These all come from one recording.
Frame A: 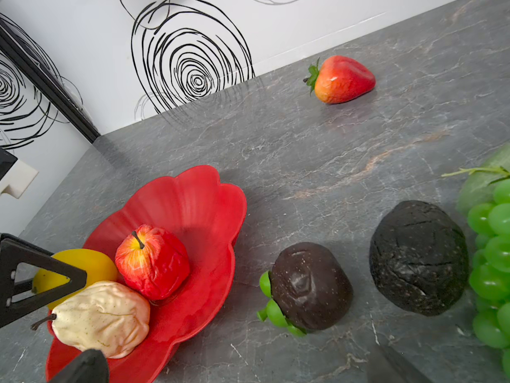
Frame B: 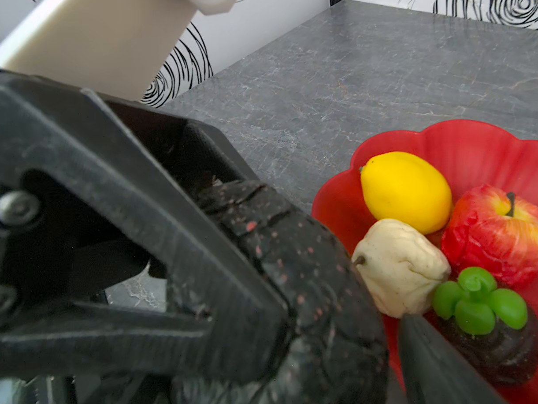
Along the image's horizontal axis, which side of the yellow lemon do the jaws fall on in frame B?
Left
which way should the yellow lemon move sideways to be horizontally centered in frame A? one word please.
Right
